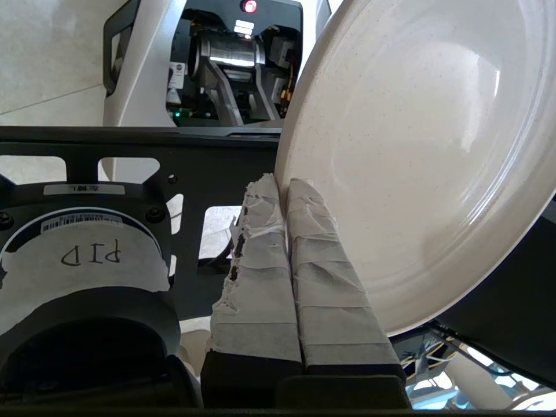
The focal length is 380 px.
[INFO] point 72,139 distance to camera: 19.3 cm
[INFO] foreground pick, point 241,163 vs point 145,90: point 241,163
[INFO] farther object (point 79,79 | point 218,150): point 79,79
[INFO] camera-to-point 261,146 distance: 23.8 cm
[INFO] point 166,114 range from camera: 88.9 cm
